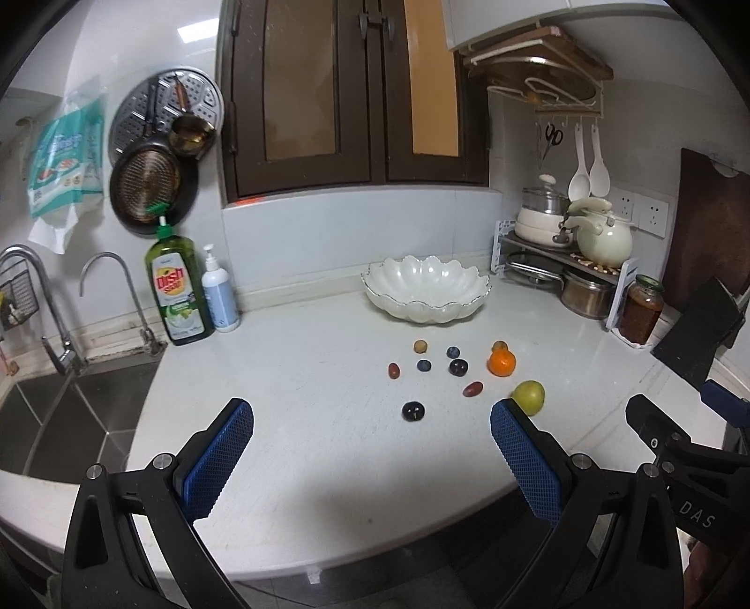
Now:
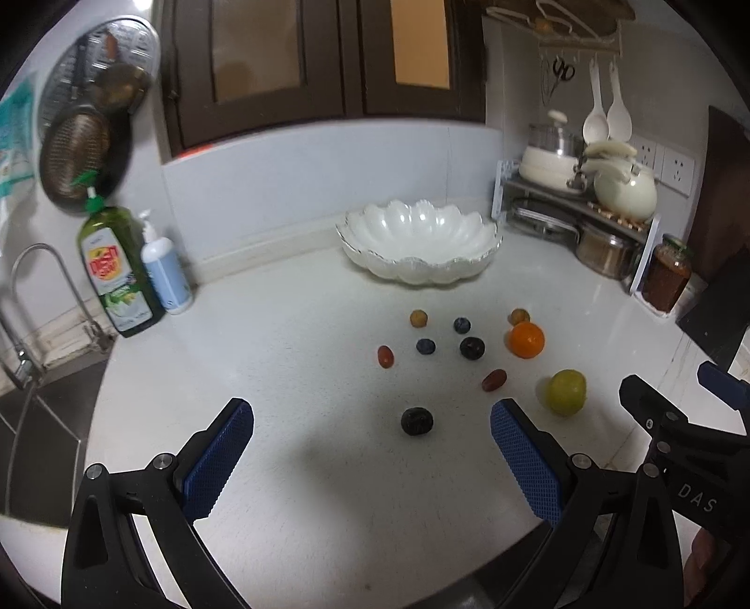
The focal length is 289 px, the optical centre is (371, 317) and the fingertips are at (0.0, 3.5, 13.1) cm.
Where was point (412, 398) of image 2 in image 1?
[411, 398]
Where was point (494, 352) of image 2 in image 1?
[476, 371]
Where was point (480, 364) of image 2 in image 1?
[464, 378]
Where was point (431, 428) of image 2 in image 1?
[423, 417]
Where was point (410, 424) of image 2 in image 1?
[408, 413]
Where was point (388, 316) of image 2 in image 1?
[398, 344]
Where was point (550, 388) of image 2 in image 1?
[514, 394]
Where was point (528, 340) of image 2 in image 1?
[502, 362]
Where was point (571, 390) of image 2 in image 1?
[530, 395]
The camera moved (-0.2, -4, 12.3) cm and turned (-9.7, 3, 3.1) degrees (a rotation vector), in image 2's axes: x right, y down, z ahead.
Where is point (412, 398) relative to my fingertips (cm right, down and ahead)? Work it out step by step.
Match in image 1: (411, 398)
Lens distortion: small
Without the rotation = (411, 398) rotated by (9.7, -3, -3.1) degrees = (398, 345)
Parallax in y = 345 - 398 = -53 px
Pixels from centre = 345 - 317 = 28 px
Depth = (focal length * move down - pixels from centre * move ahead) / parallax = (289 * (-4) - 28 * 12.3) / (-53) = (-1156 - 344.4) / (-53) = -1500.4 / (-53) = 28.3 cm
Right of the camera ≈ 4.1 cm
Down from the camera ≈ 8.2 cm
From the fingertips = (right, down, depth) - fingertips = (4.1, 8.2, 28.3) - (0.0, 3.5, 13.1) = (4.1, 4.7, 15.2) cm
Between the fingers? no
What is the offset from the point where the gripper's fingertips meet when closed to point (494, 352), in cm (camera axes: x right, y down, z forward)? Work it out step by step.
Match in image 1: (476, 371)
Lens distortion: small
Without the rotation = (476, 371) rotated by (9.7, -3, -3.1) degrees = (459, 316)
Parallax in y = 316 - 352 = -36 px
Pixels from centre = 316 - 317 = -1 px
Depth = (focal length * move down - pixels from centre * move ahead) / parallax = (289 * (-4) - (-1) * 12.3) / (-36) = (-1156 - (-12.3)) / (-36) = -1143.7 / (-36) = 31.8 cm
Right of the camera ≈ 14.5 cm
Down from the camera ≈ 4.1 cm
From the fingertips = (right, down, depth) - fingertips = (14.5, 4.1, 31.8) - (0.0, 3.5, 13.1) = (14.5, 0.6, 18.7) cm
Between the fingers? no
